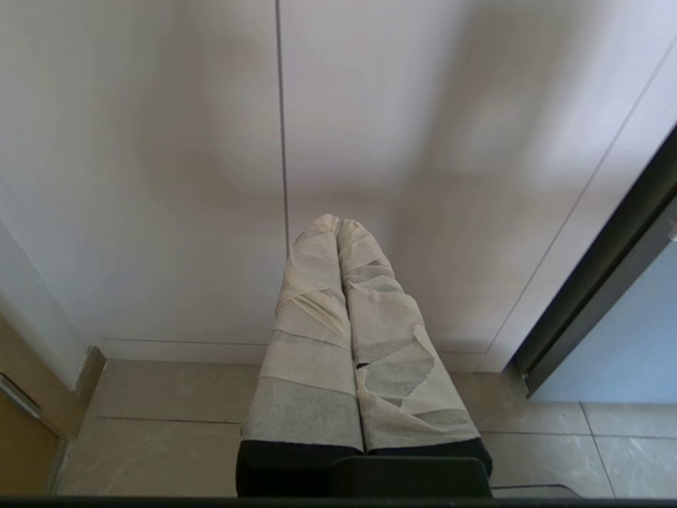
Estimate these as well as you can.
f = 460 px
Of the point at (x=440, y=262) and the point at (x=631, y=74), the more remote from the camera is the point at (x=440, y=262).
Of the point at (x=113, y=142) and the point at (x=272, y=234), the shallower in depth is the point at (x=113, y=142).
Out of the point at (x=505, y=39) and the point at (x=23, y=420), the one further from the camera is the point at (x=23, y=420).
